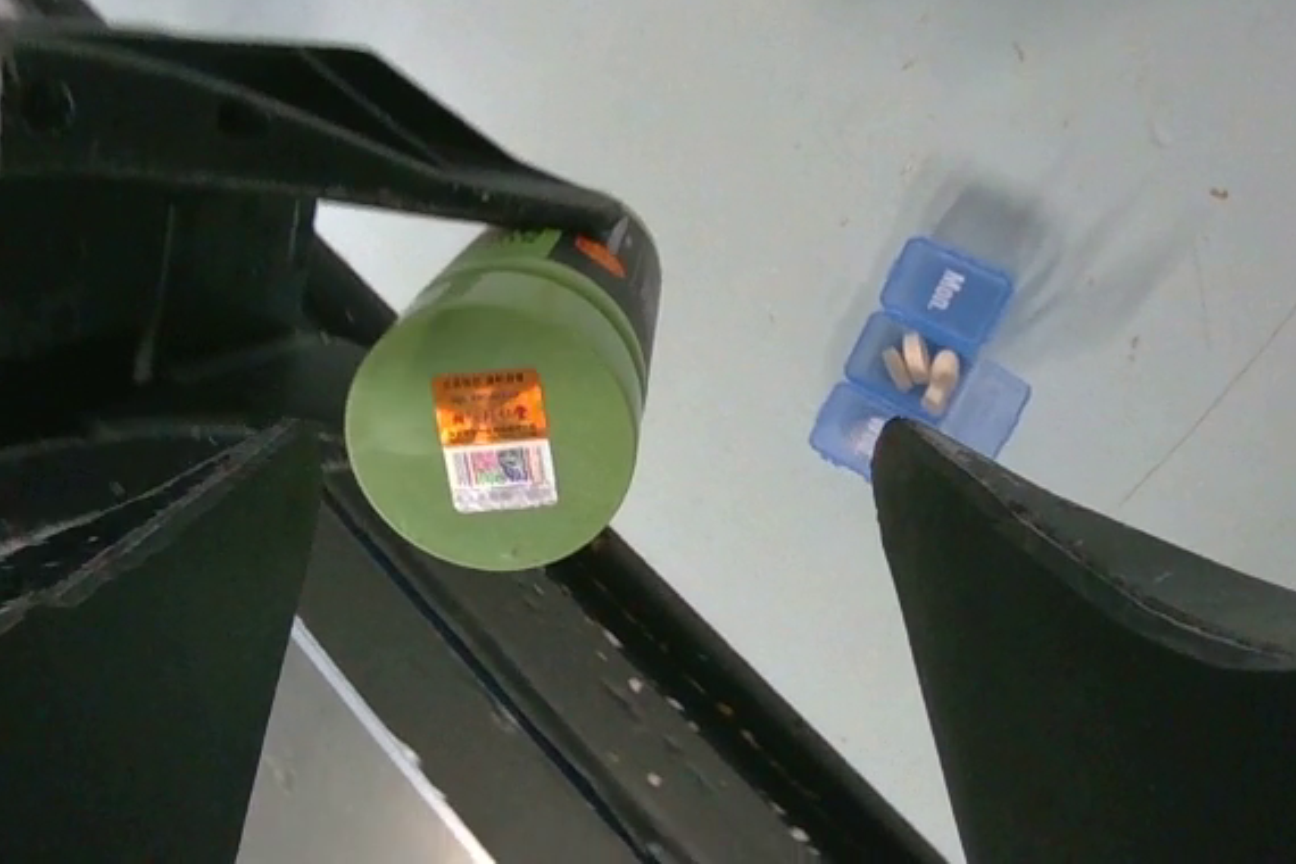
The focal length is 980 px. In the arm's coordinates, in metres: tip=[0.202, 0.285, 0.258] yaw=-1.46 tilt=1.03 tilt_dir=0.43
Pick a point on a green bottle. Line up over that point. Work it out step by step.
Green bottle: at (494, 410)
Spot straight below the gripper: (625, 431)
Error right in the image ≈ -0.019 m
Error up in the image ≈ 0.004 m
Image right, in the arm's axes = (cos(yaw), sin(yaw)) = (cos(-1.46), sin(-1.46)) = (0.111, -0.994)
Image up, in the arm's axes = (-sin(yaw), cos(yaw)) = (0.994, 0.111)
Move = error right × image right + error up × image up = -0.019 × (0.111, -0.994) + 0.004 × (0.994, 0.111) = (0.002, 0.019) m
Target = tip + move = (0.202, 0.285) + (0.002, 0.019) = (0.204, 0.304) m
Distance to move = √(0.002² + 0.019²) = 0.019 m
Lined up already (within 0.02 m)? 0.019 < 0.02, so yes
